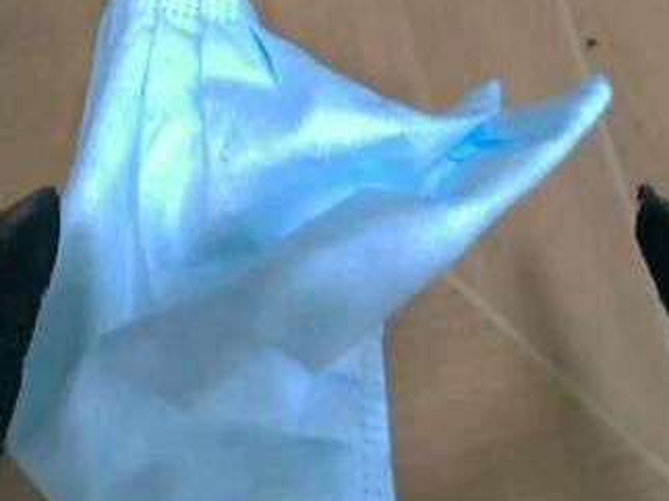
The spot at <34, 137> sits 17.3 cm from the camera.
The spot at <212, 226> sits 15.1 cm from the camera.
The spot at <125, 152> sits 14.9 cm from the camera.
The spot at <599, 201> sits 20.1 cm from the camera.
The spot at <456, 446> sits 17.1 cm from the camera.
